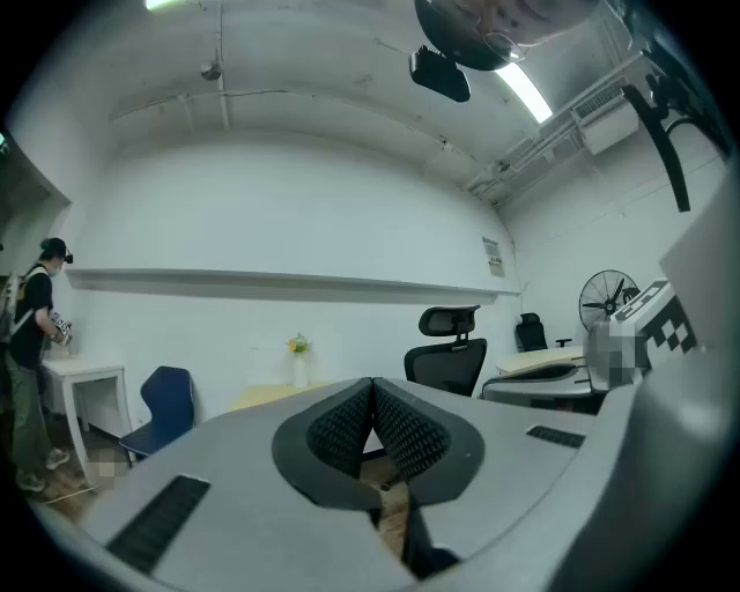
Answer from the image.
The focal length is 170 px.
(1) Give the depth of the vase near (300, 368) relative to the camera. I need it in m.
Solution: About 1.15 m from the camera.
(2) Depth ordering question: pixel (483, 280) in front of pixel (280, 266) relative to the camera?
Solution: No
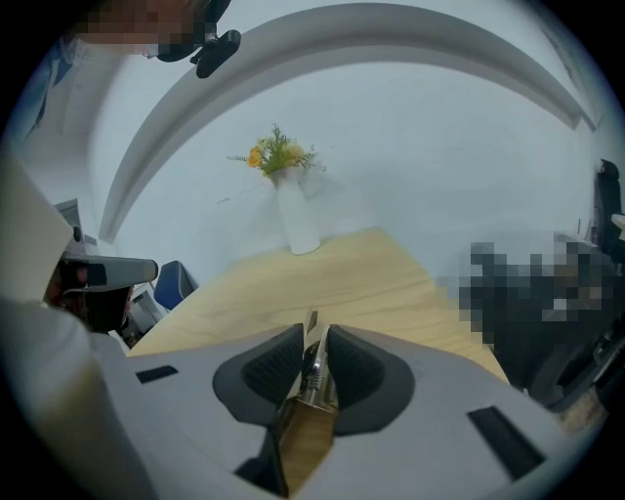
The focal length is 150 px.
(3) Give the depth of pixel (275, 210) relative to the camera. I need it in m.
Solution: About 0.55 m from the camera.
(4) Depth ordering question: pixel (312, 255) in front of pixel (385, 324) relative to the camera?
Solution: No
